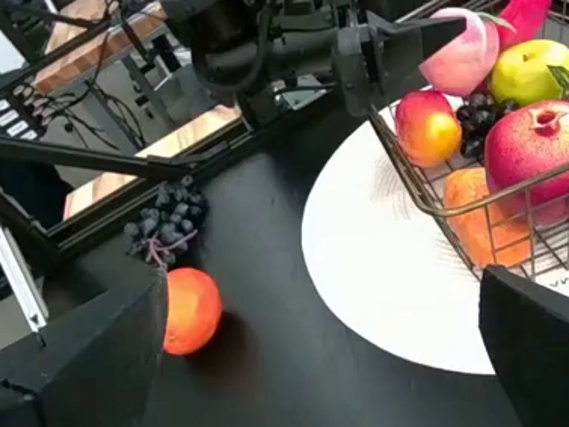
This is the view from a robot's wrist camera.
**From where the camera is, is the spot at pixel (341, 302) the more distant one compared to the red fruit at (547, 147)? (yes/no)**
Yes

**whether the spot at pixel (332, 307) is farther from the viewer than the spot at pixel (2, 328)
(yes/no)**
No

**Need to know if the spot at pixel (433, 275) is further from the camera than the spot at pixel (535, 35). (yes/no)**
No

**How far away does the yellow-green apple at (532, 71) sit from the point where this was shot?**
Depth: 41.7cm.

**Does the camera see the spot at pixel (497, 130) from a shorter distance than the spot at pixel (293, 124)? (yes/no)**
Yes

